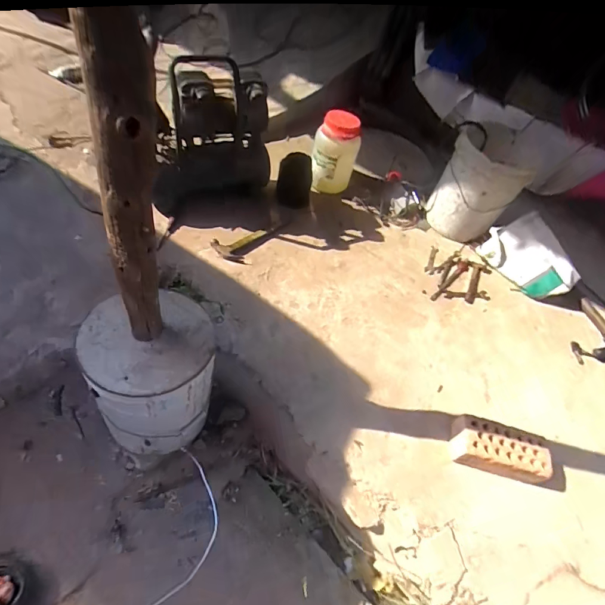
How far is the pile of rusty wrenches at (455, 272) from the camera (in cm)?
143.2
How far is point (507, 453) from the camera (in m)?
0.997
